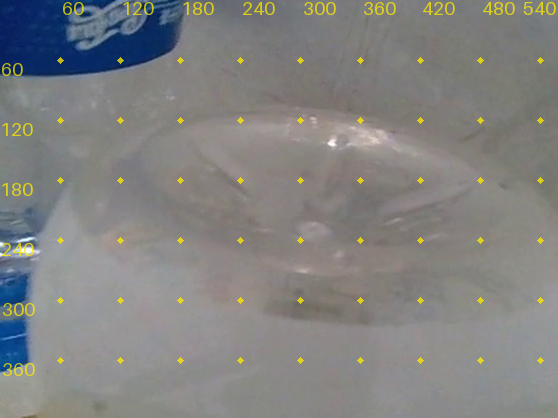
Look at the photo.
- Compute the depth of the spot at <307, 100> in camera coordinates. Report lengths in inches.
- 4.0 inches
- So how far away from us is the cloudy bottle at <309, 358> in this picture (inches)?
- 3.3 inches
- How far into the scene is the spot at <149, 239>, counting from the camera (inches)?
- 3.9 inches
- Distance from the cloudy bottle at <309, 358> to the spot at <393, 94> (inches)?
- 1.8 inches
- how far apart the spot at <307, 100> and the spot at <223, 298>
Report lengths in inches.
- 1.5 inches
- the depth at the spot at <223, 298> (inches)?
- 3.7 inches
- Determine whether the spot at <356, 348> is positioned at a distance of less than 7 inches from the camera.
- Yes
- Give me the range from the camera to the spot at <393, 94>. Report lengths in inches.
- 3.8 inches
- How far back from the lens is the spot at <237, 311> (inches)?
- 3.6 inches
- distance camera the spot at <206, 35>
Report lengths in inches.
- 4.1 inches
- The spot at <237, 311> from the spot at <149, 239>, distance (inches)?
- 0.8 inches
